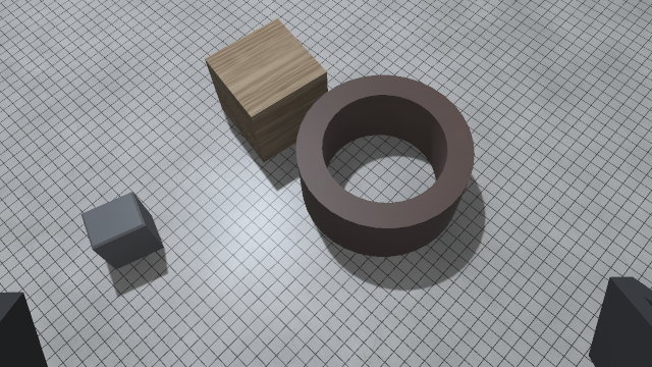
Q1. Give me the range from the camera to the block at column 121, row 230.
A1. around 32.3 centimeters

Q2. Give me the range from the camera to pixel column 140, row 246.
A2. around 34.2 centimeters

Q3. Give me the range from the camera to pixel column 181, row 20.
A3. around 44.9 centimeters

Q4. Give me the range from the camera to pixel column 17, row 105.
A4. around 41.6 centimeters

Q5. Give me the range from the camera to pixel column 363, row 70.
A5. around 42.0 centimeters

